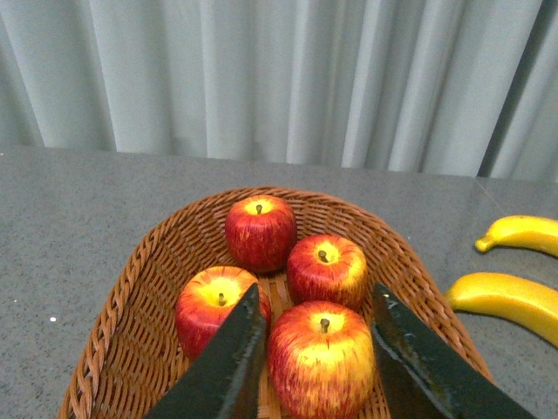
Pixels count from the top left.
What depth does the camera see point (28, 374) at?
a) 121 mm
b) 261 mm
b
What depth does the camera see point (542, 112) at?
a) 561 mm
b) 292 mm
a
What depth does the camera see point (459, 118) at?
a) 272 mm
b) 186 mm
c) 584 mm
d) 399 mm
c
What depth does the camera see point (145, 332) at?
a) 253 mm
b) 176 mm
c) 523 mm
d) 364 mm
a
